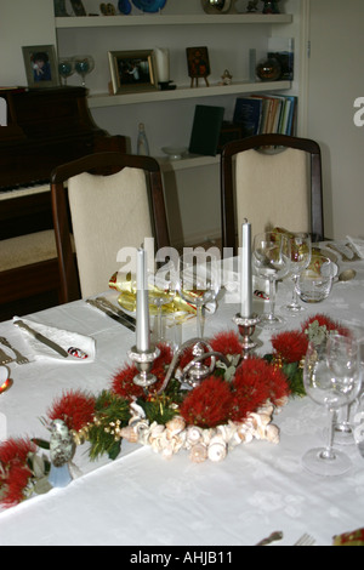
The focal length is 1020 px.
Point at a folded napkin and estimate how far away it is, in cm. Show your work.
Pixel: (62, 338)
Edges: (13, 321), (95, 353)
Span in pixels = √((95 − 13)² + (353 − 321)²) = 88 px
Actual span ≈ 18.6 cm
Distance = focal length × actual span ÷ span in pixels = 1020 × 18.6 ÷ 88 = 215.6 cm
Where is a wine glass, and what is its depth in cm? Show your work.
Pixel: (271, 268)
Edges: (271, 232), (272, 328)
Span in pixels = √((272 − 271)² + (328 − 232)²) = 96 px
Actual span ≈ 22.2 cm
Distance = focal length × actual span ÷ span in pixels = 1020 × 22.2 ÷ 96 = 235.9 cm
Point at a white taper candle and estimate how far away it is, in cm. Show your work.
Pixel: (142, 305)
Edges: (141, 249), (143, 351)
Span in pixels = √((143 − 141)² + (351 − 249)²) = 102 px
Actual span ≈ 18.1 cm
Distance = focal length × actual span ÷ span in pixels = 1020 × 18.1 ÷ 102 = 181.0 cm
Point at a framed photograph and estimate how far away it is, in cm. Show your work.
Pixel: (132, 70)
Edges: (111, 66), (155, 75)
Span in pixels = √((155 − 111)² + (75 − 66)²) = 45 px
Actual span ≈ 19.9 cm
Distance = focal length × actual span ÷ span in pixels = 1020 × 19.9 ÷ 45 = 451.1 cm
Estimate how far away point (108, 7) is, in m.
4.231
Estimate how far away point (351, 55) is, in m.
4.708
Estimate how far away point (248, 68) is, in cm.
504.8
